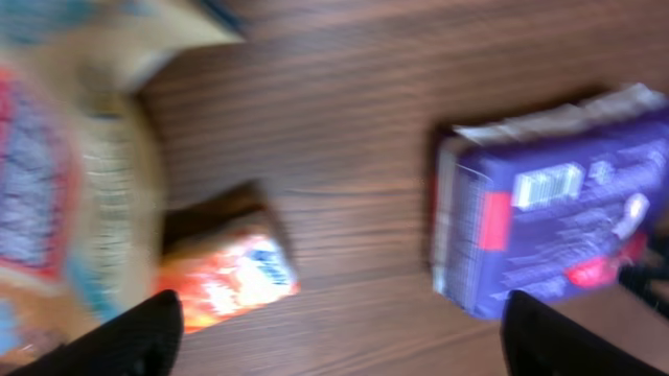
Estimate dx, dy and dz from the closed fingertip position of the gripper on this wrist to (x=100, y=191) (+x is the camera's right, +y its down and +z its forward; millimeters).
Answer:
(-100, -32, 49)

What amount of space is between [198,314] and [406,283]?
0.492 feet

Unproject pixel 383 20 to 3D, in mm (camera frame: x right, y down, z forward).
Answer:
(23, -84, 168)

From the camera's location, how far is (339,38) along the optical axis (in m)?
0.167

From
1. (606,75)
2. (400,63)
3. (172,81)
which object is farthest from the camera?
(606,75)

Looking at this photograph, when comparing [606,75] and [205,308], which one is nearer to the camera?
[205,308]

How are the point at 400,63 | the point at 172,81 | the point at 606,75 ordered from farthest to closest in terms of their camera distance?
the point at 606,75 > the point at 400,63 > the point at 172,81

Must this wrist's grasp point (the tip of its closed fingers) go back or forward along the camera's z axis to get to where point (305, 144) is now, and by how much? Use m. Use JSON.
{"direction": "forward", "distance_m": 0.095}

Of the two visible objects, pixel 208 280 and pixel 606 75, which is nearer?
pixel 208 280

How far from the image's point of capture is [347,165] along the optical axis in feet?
0.663

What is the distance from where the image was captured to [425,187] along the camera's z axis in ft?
0.731

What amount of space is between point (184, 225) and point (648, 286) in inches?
10.71

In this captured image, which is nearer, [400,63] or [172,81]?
[172,81]

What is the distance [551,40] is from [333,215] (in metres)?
0.163

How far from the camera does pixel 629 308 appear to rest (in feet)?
1.178

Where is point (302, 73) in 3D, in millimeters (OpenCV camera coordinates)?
(-17, -58, 172)

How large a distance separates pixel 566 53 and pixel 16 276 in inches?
11.82

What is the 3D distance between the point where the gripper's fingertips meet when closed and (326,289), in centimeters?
15.7

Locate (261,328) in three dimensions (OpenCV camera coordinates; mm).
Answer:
(-55, 104, 251)

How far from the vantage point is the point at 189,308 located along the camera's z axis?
0.190m

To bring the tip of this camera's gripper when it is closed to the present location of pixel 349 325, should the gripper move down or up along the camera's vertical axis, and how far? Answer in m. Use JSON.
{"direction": "down", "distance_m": 0.075}

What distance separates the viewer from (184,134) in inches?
6.80

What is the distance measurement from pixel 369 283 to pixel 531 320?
17.8cm

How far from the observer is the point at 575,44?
0.198m

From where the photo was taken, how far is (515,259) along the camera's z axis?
19.2 cm

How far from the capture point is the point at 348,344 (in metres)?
0.282
